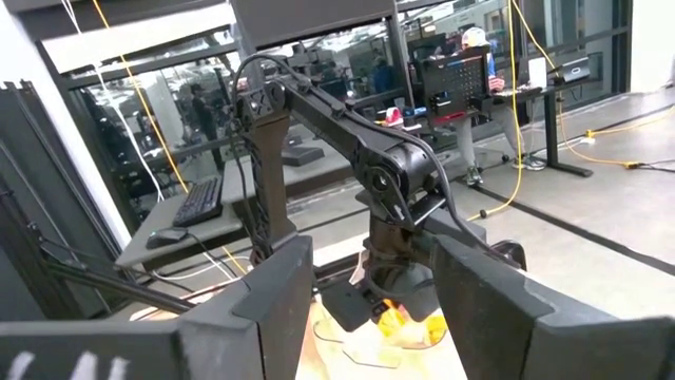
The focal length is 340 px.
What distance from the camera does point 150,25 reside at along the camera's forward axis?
304.2 centimetres

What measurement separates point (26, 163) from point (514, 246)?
3.120 metres

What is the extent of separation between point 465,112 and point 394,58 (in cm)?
153.6

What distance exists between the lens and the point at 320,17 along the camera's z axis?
128.12 inches

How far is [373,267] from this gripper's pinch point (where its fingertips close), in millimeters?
342

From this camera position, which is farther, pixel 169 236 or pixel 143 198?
pixel 143 198

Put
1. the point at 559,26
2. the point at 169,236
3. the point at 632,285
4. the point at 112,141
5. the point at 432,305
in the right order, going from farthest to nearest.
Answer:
1. the point at 559,26
2. the point at 112,141
3. the point at 632,285
4. the point at 169,236
5. the point at 432,305

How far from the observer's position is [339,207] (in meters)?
3.280

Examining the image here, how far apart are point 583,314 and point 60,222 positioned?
3.220 metres

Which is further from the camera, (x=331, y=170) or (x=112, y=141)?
(x=112, y=141)

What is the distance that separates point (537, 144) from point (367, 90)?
186.2 centimetres

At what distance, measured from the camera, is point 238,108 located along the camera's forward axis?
49.9 cm

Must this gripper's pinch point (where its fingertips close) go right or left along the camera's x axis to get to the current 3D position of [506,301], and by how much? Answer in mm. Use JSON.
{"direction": "right", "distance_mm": 20}

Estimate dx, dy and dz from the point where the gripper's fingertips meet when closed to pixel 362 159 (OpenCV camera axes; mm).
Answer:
(10, -53, 287)

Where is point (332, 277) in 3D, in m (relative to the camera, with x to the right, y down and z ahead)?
(-0.025, 0.181, 0.705)

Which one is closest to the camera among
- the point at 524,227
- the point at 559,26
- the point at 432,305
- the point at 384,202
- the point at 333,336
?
the point at 384,202

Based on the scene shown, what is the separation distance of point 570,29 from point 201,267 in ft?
16.452

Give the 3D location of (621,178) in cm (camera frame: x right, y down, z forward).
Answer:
(210.7, -7.9, 256.4)

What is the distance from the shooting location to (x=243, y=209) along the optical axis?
3.196 ft

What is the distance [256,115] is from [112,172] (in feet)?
11.448

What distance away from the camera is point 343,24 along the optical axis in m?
3.346

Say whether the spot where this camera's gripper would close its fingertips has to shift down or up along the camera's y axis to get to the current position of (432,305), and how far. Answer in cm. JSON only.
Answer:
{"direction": "down", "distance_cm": 13.3}

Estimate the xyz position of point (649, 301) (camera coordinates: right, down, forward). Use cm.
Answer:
(134.3, 49.5, 148.8)

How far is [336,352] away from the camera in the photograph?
1.727ft

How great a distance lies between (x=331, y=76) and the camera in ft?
11.804

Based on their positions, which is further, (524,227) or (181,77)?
(181,77)

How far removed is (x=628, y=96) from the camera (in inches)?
177.99
